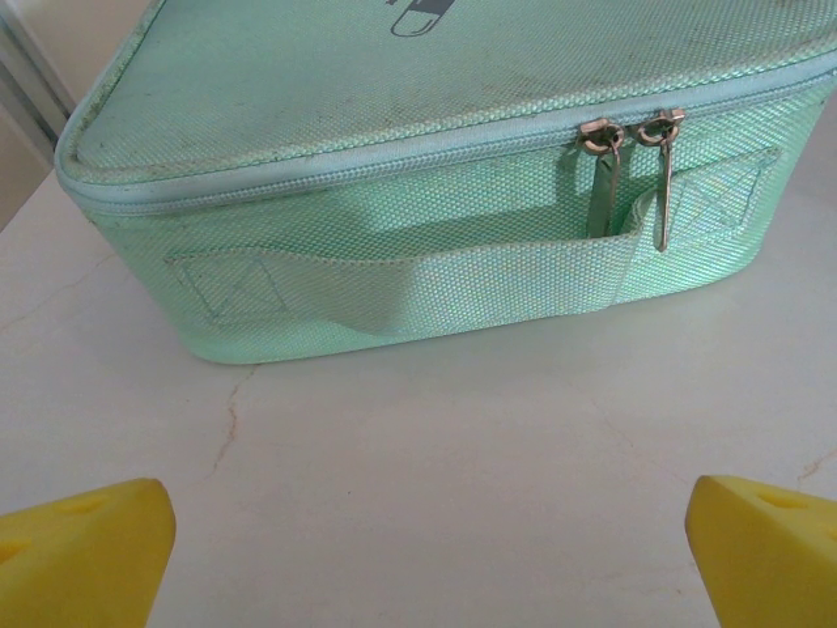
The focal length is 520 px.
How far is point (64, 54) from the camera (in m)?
0.408
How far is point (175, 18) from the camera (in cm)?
22.4
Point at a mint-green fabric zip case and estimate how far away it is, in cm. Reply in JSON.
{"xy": [392, 196], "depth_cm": 14.2}
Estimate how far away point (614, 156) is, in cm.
13.4
